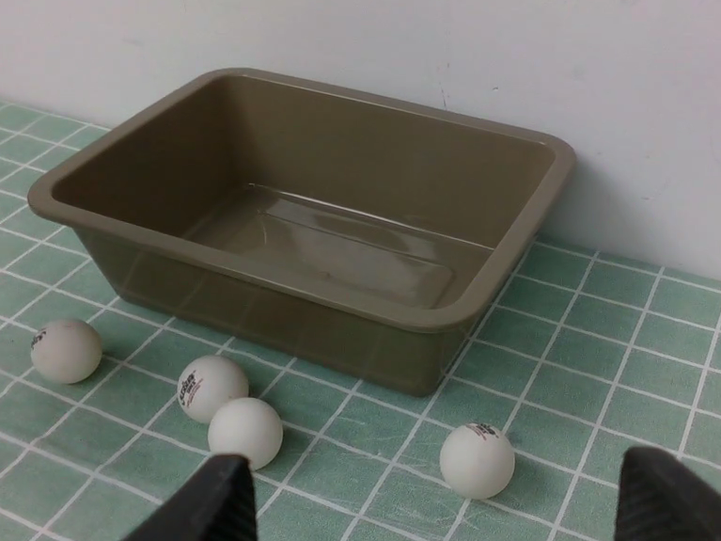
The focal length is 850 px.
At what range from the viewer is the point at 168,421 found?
1.666ft

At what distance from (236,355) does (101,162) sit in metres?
0.161

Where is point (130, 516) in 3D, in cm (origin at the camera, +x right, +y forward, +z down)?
(-12.0, 45.3, 12.9)

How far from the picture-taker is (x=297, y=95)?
2.160 feet

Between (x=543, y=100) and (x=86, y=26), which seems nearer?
(x=543, y=100)

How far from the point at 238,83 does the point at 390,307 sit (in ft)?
0.987

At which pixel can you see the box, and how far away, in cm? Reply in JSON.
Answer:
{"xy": [279, 292], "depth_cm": 47.2}

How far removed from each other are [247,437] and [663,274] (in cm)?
33.9

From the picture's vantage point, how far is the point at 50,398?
1.727 feet

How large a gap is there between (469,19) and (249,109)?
0.196 metres

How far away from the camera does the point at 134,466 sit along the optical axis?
1.576ft

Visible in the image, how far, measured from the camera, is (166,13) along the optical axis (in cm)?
70.6

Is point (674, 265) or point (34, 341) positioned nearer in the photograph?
point (34, 341)

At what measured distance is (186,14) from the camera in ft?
2.288

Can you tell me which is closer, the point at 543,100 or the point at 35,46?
the point at 543,100

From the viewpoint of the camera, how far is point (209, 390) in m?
0.484

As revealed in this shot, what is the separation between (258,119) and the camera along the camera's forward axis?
0.687m

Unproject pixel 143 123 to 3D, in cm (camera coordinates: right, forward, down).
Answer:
(-15.3, 61.8, -10.4)
